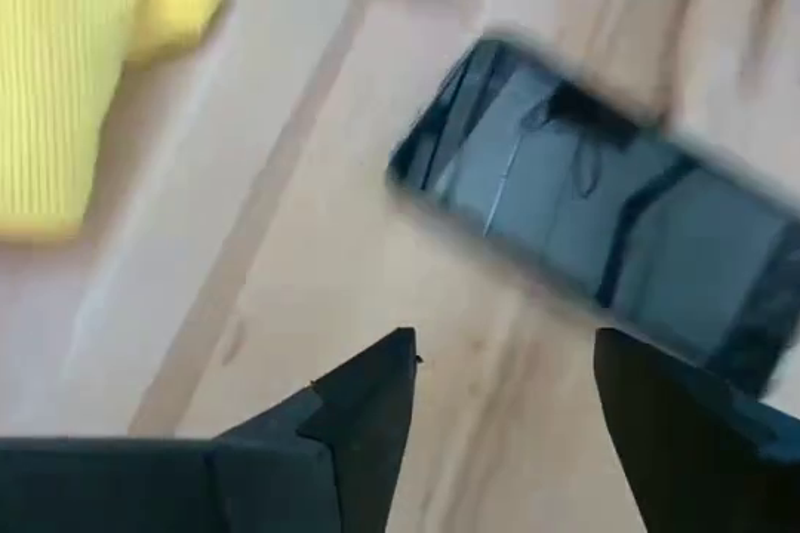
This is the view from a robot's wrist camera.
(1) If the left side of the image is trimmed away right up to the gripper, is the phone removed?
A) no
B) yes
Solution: A)
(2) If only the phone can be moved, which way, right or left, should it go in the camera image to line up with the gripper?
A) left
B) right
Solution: A)
